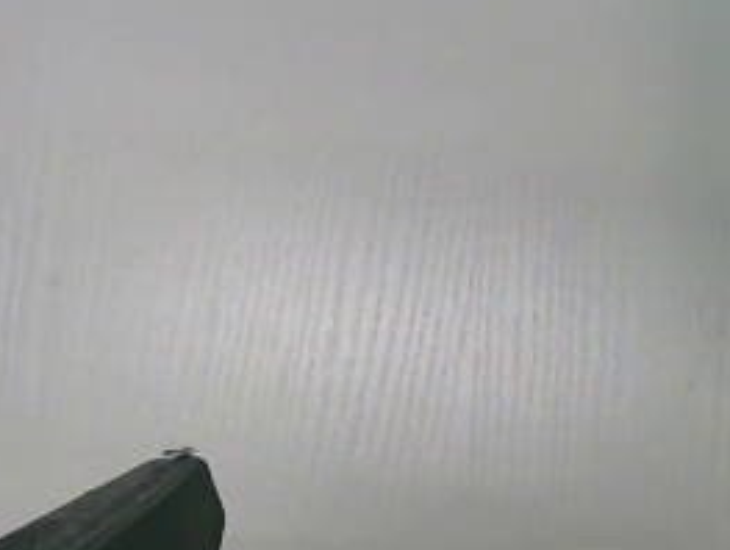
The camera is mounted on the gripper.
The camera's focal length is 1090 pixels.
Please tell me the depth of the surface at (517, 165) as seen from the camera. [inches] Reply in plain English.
The surface at (517, 165) lies at roughly 11.8 inches from the camera.
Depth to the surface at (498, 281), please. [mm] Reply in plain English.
The camera sees the surface at (498, 281) at a depth of 296 millimeters.
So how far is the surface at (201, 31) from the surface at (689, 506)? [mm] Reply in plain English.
Measured point to point, the surface at (201, 31) and the surface at (689, 506) are 187 millimeters apart.
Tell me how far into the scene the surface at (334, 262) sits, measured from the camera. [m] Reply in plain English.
In this image, the depth of the surface at (334, 262) is roughly 0.301 meters.
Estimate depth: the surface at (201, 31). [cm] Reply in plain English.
From where the picture was taken, the surface at (201, 31) is about 31.6 centimeters away.
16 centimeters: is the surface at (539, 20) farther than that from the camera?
yes
